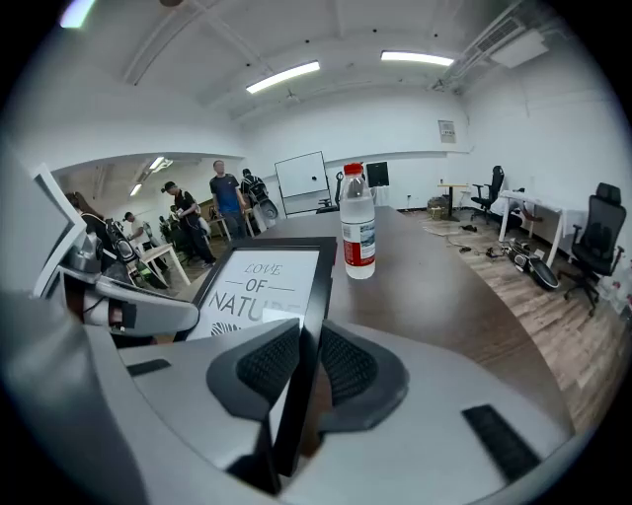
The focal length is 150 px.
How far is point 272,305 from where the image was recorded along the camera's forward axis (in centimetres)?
12.9

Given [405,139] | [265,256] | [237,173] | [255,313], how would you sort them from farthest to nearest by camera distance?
1. [237,173]
2. [405,139]
3. [265,256]
4. [255,313]

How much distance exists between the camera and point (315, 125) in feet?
9.413

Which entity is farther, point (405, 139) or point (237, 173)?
point (237, 173)

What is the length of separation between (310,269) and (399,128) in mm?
4114

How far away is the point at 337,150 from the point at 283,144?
1.310 m

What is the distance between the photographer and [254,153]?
133.55 inches

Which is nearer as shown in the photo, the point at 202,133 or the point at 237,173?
the point at 202,133

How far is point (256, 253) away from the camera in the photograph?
16.3 centimetres

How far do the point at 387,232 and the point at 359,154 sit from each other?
3335 mm

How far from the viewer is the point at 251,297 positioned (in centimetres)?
13.7

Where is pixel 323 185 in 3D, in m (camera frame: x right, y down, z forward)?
(0.251, -1.493, 3.386)

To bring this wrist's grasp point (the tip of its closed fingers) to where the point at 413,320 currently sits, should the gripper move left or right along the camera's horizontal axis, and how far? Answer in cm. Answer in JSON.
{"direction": "right", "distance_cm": 16.1}

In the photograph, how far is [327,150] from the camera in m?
3.088

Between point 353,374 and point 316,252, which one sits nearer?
point 353,374

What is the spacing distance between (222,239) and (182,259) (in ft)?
4.880

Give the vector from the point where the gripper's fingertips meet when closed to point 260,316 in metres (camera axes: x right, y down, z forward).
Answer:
(-0.042, 0.010, 0.020)

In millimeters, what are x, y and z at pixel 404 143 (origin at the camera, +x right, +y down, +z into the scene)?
(2081, -2392, 2656)

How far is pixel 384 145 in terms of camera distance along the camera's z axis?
2.783 meters

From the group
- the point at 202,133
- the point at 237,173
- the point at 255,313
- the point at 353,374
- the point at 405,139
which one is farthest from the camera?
the point at 237,173

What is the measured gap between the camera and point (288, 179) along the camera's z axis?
137.04 inches

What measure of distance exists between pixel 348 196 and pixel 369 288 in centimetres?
18.0

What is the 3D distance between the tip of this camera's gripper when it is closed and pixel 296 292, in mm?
29

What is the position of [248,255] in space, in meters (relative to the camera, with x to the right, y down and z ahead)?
(-0.075, 0.009, 0.165)

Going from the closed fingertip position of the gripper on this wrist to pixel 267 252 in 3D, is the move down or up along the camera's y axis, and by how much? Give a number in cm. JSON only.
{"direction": "up", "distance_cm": 4.8}

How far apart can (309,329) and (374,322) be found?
14.7 cm

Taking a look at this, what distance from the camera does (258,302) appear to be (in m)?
0.133
